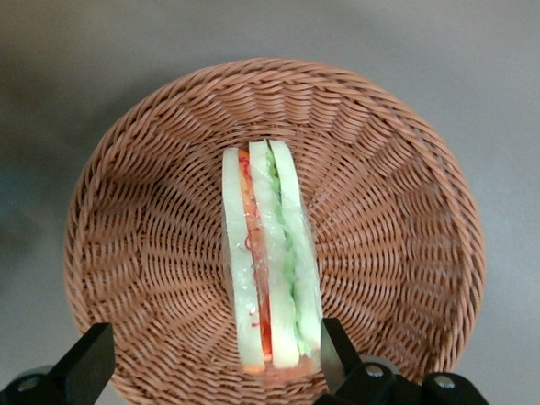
Query: Measure the round reddish-brown wicker basket at [140, 209] to point [298, 201], straight line. I need it in cm.
Result: 13.4 centimetres
Query: Camera-to-point [532, 86] range in cm?
Result: 27.2 centimetres
Query: Work out which of point [308, 10] and the sandwich at [267, 255] is closer to the camera.
Result: The sandwich at [267, 255]
Query: Could you estimate how far the round reddish-brown wicker basket at [140, 209] is from the camera in cm?
Result: 28.2 centimetres
